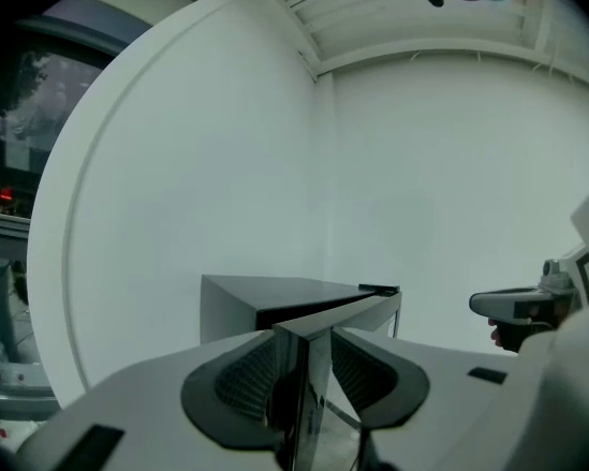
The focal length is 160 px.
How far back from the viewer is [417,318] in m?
0.57

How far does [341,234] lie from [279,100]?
0.80 metres

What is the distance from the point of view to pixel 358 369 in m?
0.07

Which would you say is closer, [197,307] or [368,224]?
[197,307]

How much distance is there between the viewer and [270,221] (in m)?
0.68

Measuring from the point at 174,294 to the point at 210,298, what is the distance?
0.17 m

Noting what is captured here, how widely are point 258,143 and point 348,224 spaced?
58.4cm

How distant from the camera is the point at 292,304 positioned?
0.18 meters

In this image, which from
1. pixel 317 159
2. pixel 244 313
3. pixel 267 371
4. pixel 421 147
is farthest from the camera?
pixel 317 159

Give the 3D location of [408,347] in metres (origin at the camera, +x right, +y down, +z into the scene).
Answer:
(0.060, 0.059, 0.064)

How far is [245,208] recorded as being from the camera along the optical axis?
1.899 ft

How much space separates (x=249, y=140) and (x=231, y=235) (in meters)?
0.39

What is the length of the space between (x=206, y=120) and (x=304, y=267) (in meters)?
0.78

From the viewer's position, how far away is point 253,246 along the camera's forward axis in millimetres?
607

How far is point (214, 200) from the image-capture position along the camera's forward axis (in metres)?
0.48

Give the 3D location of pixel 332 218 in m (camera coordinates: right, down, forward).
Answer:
(0.205, -0.095, 0.873)

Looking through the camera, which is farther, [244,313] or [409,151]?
[409,151]

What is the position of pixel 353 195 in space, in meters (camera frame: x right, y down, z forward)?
(0.319, -0.219, 0.841)

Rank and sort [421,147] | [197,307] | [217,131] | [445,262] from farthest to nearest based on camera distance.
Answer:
[421,147] → [445,262] → [217,131] → [197,307]

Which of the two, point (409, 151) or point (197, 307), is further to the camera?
point (409, 151)

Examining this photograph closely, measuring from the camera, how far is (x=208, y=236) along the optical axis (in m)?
0.46

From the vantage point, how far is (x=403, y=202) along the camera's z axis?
2.281 ft

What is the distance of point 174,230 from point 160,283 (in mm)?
146
